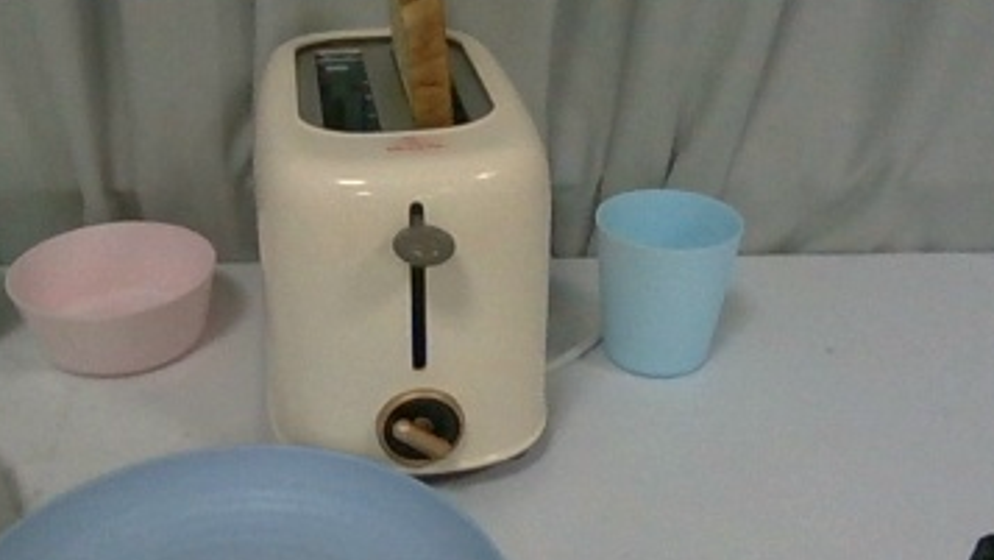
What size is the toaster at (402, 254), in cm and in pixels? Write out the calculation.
Physical span ~ 18.4 cm
Opposite edges: (402, 84), (402, 466)
Apparent span = 466 - 84 = 382 px
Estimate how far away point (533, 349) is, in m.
0.501
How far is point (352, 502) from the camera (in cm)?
48.9
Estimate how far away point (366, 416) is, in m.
0.493
